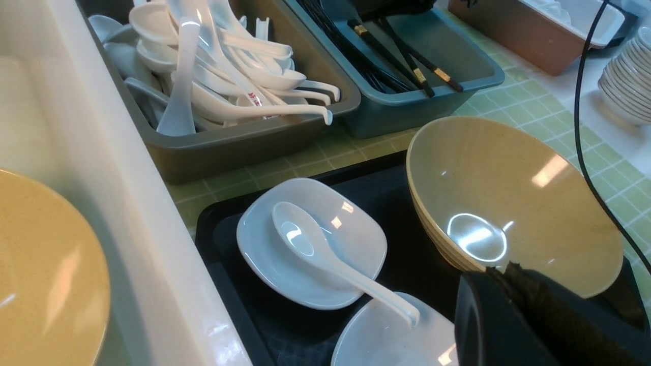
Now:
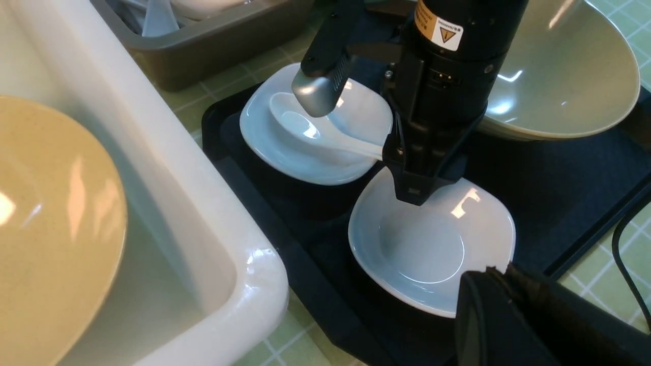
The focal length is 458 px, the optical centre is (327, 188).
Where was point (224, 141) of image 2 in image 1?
[217, 244]
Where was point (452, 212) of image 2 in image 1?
[439, 359]
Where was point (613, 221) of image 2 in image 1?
out of view
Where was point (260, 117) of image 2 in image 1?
[259, 224]
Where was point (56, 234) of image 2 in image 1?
[21, 324]
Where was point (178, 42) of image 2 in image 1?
[195, 144]
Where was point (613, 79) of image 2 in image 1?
[598, 246]
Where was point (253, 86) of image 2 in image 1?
[255, 192]
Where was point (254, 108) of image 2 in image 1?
[254, 214]
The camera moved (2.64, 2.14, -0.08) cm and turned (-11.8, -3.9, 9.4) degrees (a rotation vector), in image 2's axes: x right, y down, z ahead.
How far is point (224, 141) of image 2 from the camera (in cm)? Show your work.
Match in image 1: (217, 244)
Lens distortion: small
Without the rotation = (217, 244) rotated by (11.8, 3.9, -9.4) degrees = (253, 164)
Disparity in x = 253 - 224 = 29 px
Pixels from centre = 253 - 327 = -74 px
Depth = (focal length * move right - pixels from centre * move ahead) / disparity = (458 * 2.64 - (-74) * (-0.08)) / 29 = (1209.12 - 5.92) / 29 = 1203.2 / 29 = 41.5 cm
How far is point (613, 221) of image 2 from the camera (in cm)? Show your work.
Match in image 1: out of view, so can't triangulate
Depth by eye: about 42.8 cm
